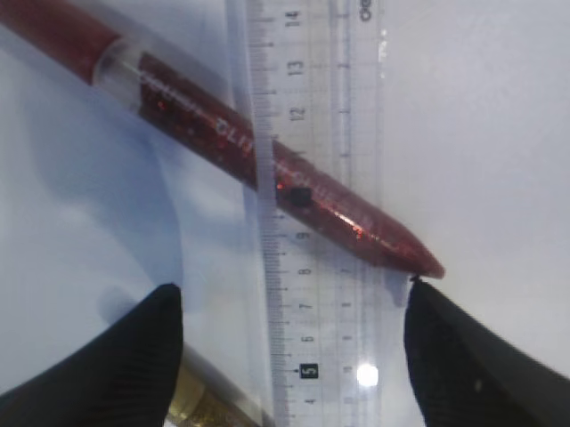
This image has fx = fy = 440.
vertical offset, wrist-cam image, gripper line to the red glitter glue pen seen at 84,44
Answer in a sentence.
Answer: According to the wrist camera, the red glitter glue pen seen at 84,44 sits relative to the claw's center line at 7.0 cm up.
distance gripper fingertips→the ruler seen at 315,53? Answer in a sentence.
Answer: The straight-line distance between the gripper tips and the ruler seen at 315,53 is 6.8 cm.
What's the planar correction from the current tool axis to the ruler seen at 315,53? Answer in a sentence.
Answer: Move the gripper 0.5 cm to the right and 6.8 cm up.
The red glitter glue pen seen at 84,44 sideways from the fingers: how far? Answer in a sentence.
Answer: The sideways correction needed to align the end effector with the red glitter glue pen seen at 84,44 is 4.5 cm to the left.
